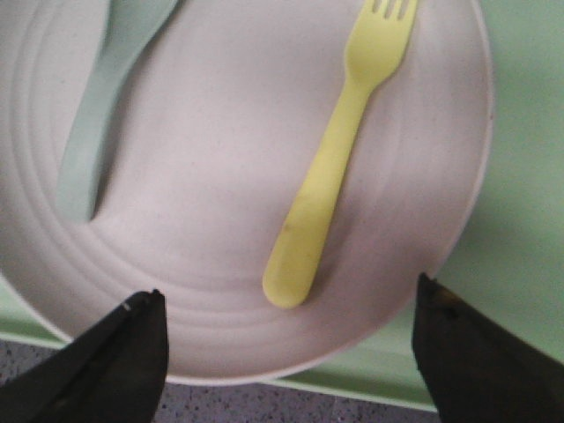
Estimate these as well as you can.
Query: To back the gripper away from the tray at (x=504, y=266) along the image's horizontal axis, should it move left or right?
Result: Left.
Query: To get to the tray at (x=504, y=266), what vertical direction in the photo does the fork at (x=376, y=44) need to move in?
Result: Down.
Query: After the gripper moves 0.2 metres in its pointing direction, are the fingertips beyond the point level with the tray at (x=504, y=266)?
Result: Yep.
